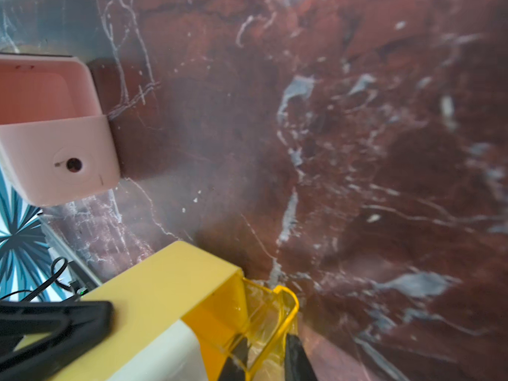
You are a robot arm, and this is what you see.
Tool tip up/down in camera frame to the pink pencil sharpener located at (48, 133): up
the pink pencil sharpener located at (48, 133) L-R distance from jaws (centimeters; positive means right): -12.3
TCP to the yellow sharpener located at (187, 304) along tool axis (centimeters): 0.8
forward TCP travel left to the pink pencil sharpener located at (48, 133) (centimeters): 8.0
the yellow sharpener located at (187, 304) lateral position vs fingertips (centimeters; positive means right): -3.1
